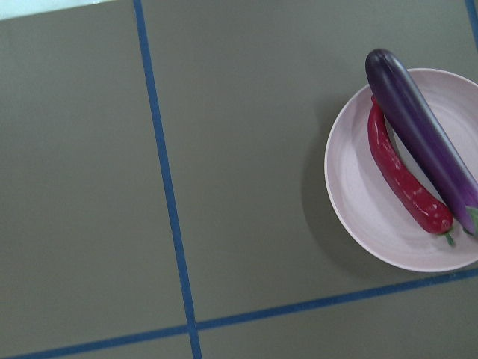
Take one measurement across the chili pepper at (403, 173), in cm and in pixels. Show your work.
Real size ≈ 16.5 cm
Endpoints: (368, 121), (450, 245)
Apparent size = √((450 − 368)² + (245 − 121)²) = 149 px
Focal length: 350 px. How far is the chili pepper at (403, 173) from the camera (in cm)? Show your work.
Distance = focal length × real size / apparent size = 350 × 16.5 / 149 = 38.8 cm
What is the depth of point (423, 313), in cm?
39.8
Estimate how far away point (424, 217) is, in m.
0.373
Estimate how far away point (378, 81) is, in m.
0.361
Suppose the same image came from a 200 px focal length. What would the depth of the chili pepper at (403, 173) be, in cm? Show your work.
Distance = focal length × real size / apparent size = 200 × 16.5 / 149 = 22.1 cm
